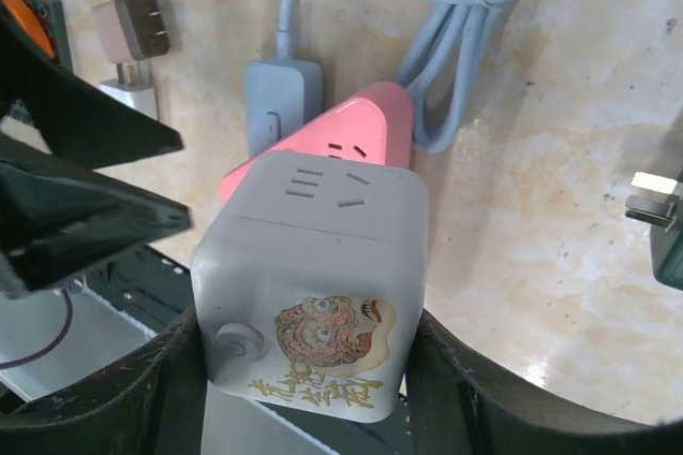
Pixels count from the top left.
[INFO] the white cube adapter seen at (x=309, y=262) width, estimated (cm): 5.4
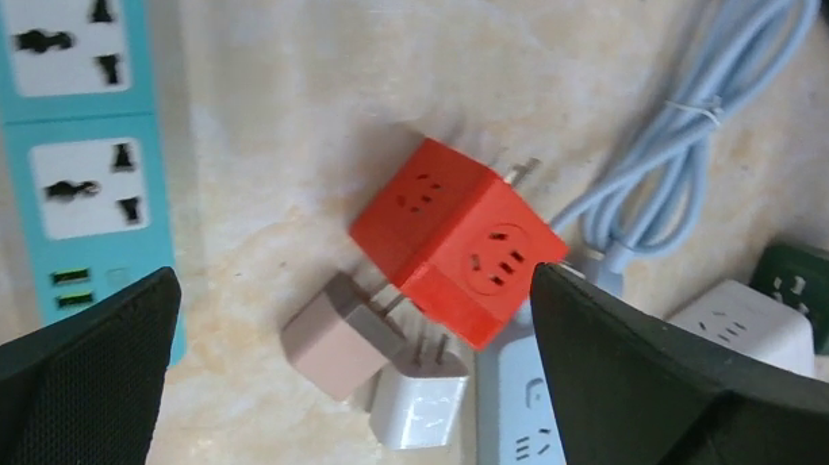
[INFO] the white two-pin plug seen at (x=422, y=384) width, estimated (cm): 4.4
